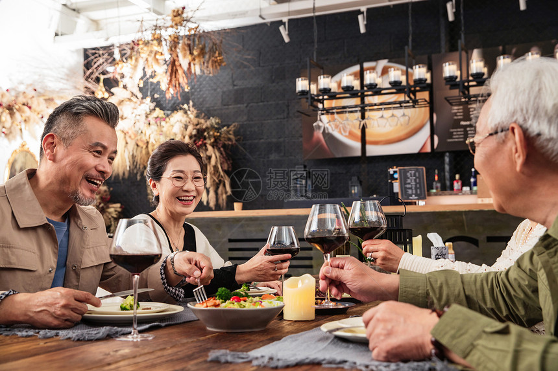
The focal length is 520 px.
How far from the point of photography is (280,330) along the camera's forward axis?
4.16 feet

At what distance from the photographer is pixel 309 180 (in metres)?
6.36

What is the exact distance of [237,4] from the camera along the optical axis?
6906 mm

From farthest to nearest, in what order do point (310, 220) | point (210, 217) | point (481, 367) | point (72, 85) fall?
point (72, 85) > point (210, 217) > point (310, 220) > point (481, 367)

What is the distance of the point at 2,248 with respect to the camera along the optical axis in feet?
5.45

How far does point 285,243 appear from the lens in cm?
154

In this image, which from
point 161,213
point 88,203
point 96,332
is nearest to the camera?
point 96,332

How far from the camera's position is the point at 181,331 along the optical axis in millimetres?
1241

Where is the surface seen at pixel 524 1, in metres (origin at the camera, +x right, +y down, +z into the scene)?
(2.43, -1.83, 5.20)

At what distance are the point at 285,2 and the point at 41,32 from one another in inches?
131

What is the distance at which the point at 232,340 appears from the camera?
1.13 meters

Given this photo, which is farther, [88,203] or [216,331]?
[88,203]

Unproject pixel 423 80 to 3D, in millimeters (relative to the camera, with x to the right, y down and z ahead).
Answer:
(1384, -1008, 5027)

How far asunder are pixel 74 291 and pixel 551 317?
1.09 m

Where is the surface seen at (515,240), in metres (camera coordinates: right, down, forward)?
(1.02, 0.24, 2.27)

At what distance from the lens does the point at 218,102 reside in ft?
23.5

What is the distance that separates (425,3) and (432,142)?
1681 mm

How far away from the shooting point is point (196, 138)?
6488mm

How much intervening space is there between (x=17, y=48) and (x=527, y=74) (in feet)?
21.6

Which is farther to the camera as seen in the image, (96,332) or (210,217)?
(210,217)

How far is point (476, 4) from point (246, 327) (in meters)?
5.94

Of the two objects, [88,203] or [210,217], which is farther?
[210,217]

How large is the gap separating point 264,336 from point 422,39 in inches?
225
